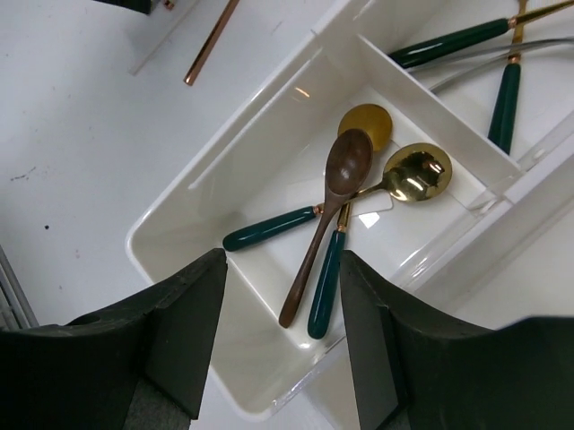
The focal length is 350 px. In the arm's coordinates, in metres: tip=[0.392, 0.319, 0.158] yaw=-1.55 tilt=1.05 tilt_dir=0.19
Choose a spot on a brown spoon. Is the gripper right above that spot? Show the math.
Brown spoon: at (350, 159)
Spot straight below the gripper: (335, 261)
Gap right in the image ≈ 0.016 m
Gap up in the image ≈ 0.071 m
Image right, in the arm's axes = (cos(yaw), sin(yaw)) = (cos(-1.55), sin(-1.55)) = (0.021, -1.000)
Image up, in the arm's axes = (-sin(yaw), cos(yaw)) = (1.000, 0.021)
Move = gap right · image right + gap up · image up = 0.016 · (0.021, -1.000) + 0.071 · (1.000, 0.021) = (0.071, -0.015) m
New position = tip + move = (0.392, 0.319) + (0.071, -0.015) = (0.463, 0.304) m
Length of the move = √(0.071² + (-0.015)²) = 0.073 m
Lined up (within 0.02 m)? 0.073 ≥ 0.02, so no
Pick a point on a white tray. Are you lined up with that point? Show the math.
White tray: at (244, 179)
Spot straight below the gripper: (335, 261)
Gap right in the image ≈ -0.064 m
Gap up in the image ≈ 0.061 m
Image right, in the arm's axes = (cos(yaw), sin(yaw)) = (cos(-1.55), sin(-1.55)) = (0.021, -1.000)
Image up, in the arm's axes = (-sin(yaw), cos(yaw)) = (1.000, 0.021)
Move = gap right · image right + gap up · image up = -0.064 · (0.021, -1.000) + 0.061 · (1.000, 0.021) = (0.060, 0.065) m
New position = tip + move = (0.392, 0.319) + (0.060, 0.065) = (0.452, 0.384) m
Length of the move = √(0.060² + 0.065²) = 0.088 m
Lined up (within 0.02 m)? 0.088 ≥ 0.02, so no
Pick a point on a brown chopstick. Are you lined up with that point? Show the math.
Brown chopstick: at (190, 78)
Spot straight below the gripper: (335, 261)
Gap right in the image ≈ -0.136 m
Gap up in the image ≈ 0.173 m
Image right, in the arm's axes = (cos(yaw), sin(yaw)) = (cos(-1.55), sin(-1.55)) = (0.021, -1.000)
Image up, in the arm's axes = (-sin(yaw), cos(yaw)) = (1.000, 0.021)
Move = gap right · image right + gap up · image up = -0.136 · (0.021, -1.000) + 0.173 · (1.000, 0.021) = (0.170, 0.140) m
New position = tip + move = (0.392, 0.319) + (0.170, 0.140) = (0.562, 0.459) m
Length of the move = √(0.170² + 0.140²) = 0.220 m
Lined up (within 0.02 m)? 0.220 ≥ 0.02, so no
